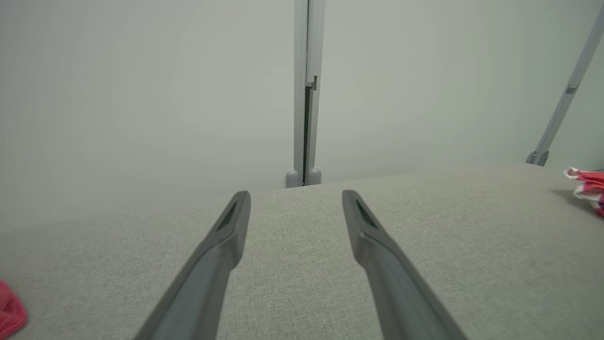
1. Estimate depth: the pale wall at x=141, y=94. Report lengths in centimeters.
About 51.0 cm from the camera.
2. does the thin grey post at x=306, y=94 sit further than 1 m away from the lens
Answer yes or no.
no
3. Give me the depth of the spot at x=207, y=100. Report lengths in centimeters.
Estimated at 55.4 cm.
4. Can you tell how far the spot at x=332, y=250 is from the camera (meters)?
The depth is 0.245 m.
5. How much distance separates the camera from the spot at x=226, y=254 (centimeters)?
The depth is 7.5 cm.
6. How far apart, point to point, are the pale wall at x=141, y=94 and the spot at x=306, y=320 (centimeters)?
Around 57.8 cm.
